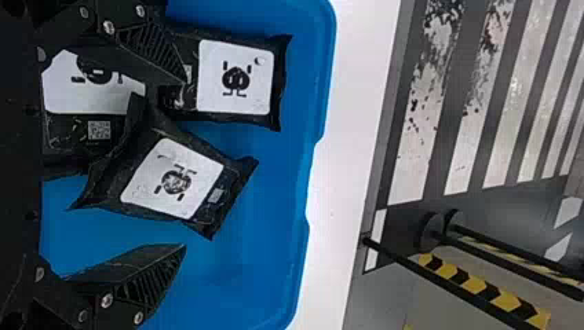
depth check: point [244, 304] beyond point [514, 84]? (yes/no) no
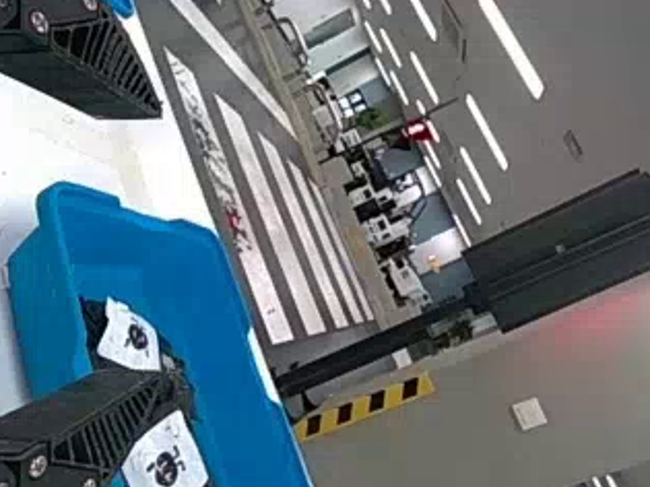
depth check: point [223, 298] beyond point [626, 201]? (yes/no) no
